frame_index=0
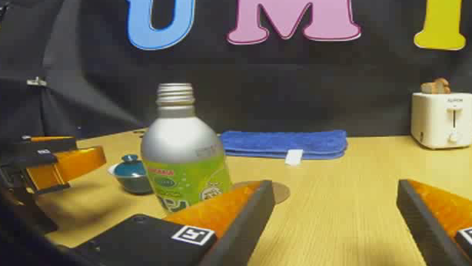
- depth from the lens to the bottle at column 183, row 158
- ~15.5 cm
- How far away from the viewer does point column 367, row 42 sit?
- ~51.1 cm
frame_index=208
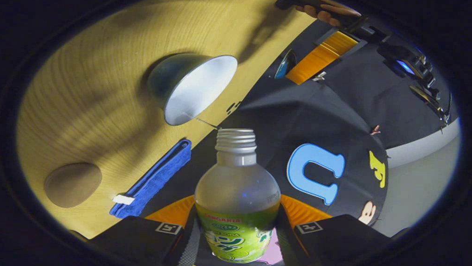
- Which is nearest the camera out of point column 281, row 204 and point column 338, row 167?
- point column 281, row 204
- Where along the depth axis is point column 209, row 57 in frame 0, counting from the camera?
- ~68.9 cm
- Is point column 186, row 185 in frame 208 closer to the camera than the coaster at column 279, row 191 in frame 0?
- no
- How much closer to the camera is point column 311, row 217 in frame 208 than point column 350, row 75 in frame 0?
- 49.3 cm
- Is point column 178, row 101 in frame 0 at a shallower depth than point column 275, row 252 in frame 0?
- yes
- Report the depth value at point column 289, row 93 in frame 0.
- ~64.6 cm
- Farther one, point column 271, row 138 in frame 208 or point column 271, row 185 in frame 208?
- point column 271, row 138 in frame 208
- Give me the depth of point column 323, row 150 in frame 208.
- ~53.4 cm
